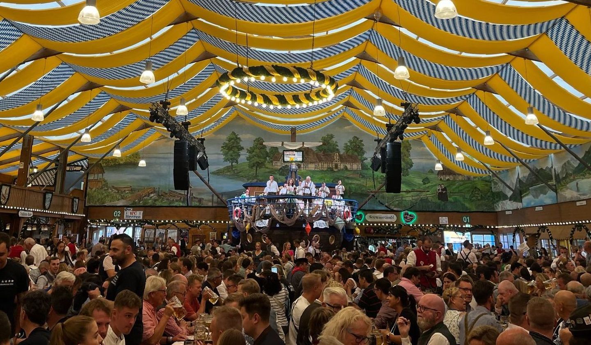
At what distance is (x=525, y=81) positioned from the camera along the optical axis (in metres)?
12.3

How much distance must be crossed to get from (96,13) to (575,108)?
11338 mm

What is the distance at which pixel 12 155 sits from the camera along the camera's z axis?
66.5 feet

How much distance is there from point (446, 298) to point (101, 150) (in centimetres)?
2072

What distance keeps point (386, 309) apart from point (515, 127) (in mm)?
12562

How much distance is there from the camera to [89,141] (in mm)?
14672

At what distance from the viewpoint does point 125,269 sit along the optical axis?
338cm

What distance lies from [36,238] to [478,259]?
1637cm

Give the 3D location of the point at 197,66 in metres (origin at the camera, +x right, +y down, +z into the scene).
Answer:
(-3.59, -3.91, 15.81)

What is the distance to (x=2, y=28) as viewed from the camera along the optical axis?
9594 millimetres

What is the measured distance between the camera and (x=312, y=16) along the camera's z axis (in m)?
10.4

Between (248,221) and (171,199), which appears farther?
(171,199)

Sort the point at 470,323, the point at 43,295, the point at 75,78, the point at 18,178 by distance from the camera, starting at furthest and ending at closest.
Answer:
the point at 18,178, the point at 75,78, the point at 470,323, the point at 43,295

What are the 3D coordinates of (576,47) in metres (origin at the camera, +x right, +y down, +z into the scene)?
(6.26, -2.78, 9.57)

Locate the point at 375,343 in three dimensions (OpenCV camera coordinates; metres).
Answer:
(0.51, 1.10, 2.77)

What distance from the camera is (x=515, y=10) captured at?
8.48 metres

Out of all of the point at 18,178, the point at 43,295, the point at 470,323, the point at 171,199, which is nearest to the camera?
the point at 43,295

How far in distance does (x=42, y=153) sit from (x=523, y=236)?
23051 mm

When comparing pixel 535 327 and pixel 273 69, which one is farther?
pixel 273 69

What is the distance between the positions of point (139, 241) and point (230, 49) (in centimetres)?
1179

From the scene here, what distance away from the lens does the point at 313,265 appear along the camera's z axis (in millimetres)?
6371

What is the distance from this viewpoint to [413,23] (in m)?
10.2

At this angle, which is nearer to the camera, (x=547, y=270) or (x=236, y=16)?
(x=547, y=270)
